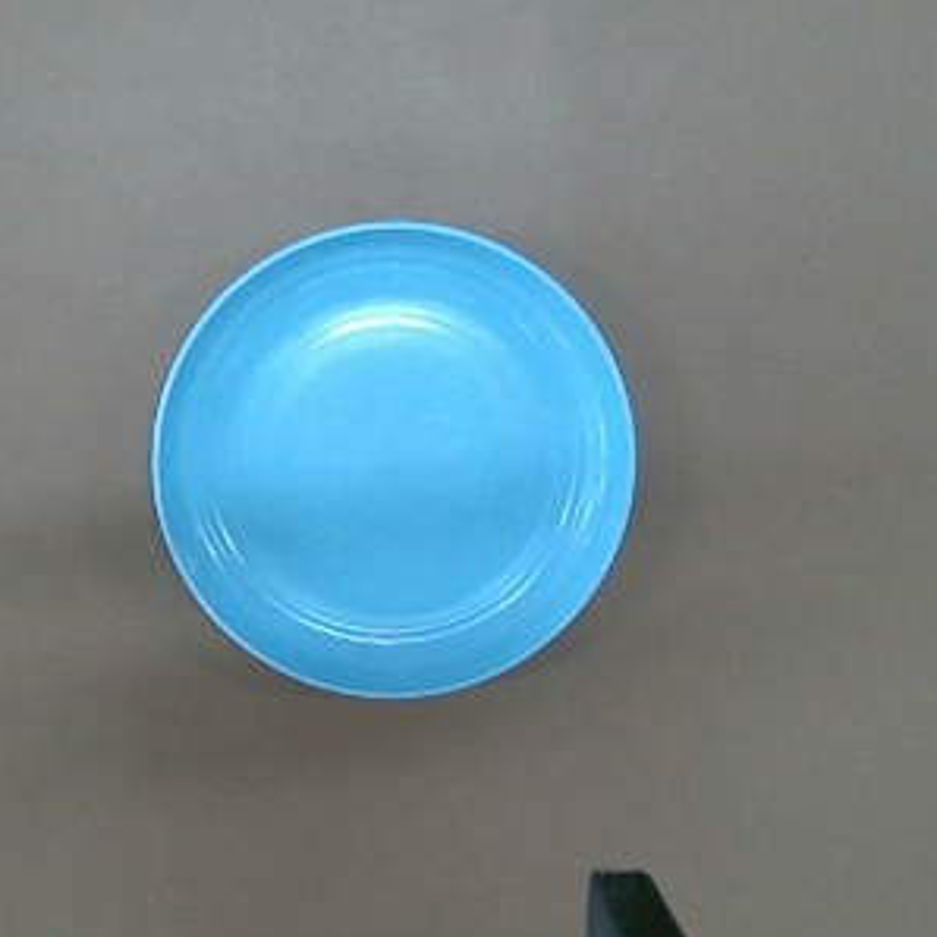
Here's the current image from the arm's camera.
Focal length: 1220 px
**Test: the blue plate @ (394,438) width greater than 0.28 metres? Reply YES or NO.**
NO

